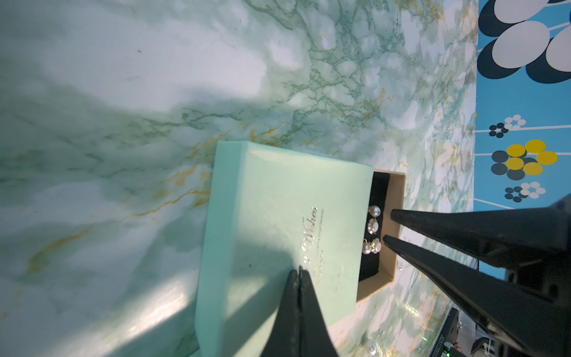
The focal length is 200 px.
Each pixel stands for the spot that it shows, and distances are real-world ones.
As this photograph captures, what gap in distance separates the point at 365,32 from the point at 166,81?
6.49 inches

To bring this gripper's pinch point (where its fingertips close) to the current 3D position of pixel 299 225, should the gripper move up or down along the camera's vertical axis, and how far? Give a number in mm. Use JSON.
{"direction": "up", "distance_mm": 25}

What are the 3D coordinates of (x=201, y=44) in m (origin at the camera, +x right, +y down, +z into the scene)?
(-0.044, -0.057, 0.096)

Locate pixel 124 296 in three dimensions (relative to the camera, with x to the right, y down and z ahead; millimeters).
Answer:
(-72, 51, 86)

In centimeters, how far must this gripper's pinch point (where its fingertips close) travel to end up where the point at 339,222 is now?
4.1

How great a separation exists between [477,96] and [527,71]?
0.082m

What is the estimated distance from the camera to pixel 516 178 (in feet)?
1.502

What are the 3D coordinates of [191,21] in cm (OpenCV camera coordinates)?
(-4.7, -6.5, 9.3)

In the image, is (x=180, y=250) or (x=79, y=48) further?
(x=180, y=250)

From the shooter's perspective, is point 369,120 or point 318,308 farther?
point 369,120

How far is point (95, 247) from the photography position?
7.9 centimetres

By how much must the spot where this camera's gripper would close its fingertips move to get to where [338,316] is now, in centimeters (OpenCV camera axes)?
(2.9, 3.3, 2.7)

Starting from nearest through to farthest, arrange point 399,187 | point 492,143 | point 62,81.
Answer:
point 62,81 < point 399,187 < point 492,143

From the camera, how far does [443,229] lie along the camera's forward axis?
0.124 m

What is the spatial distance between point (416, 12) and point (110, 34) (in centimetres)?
28.9

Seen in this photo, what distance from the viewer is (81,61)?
2.87 inches

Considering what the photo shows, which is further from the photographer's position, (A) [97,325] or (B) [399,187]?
(B) [399,187]

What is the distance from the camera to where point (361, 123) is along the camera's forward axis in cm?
18.0

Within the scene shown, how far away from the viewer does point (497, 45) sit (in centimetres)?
42.5

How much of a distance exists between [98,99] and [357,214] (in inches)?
5.36

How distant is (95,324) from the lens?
0.266 ft

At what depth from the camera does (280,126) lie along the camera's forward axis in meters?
0.128

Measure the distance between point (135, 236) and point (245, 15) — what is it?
0.116 m

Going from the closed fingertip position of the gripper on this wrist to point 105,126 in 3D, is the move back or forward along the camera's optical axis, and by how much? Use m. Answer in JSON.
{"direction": "back", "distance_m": 0.017}

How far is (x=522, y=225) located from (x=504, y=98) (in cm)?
51.5

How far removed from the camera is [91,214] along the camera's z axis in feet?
0.255

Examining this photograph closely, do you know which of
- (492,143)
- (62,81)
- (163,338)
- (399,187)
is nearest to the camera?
(62,81)
